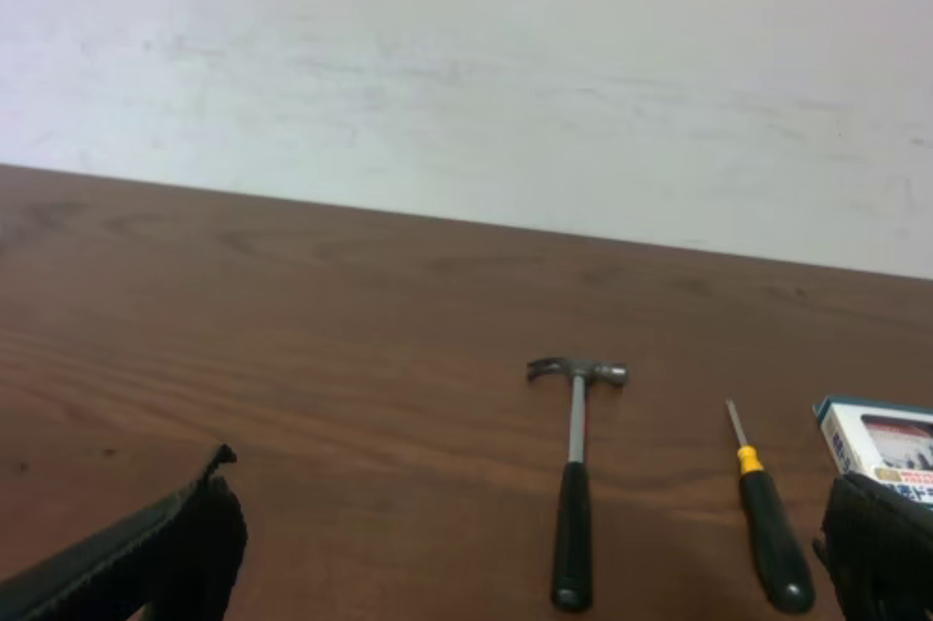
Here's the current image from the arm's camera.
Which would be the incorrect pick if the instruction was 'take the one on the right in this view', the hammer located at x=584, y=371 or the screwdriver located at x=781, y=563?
the hammer
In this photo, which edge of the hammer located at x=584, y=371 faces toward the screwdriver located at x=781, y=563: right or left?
right
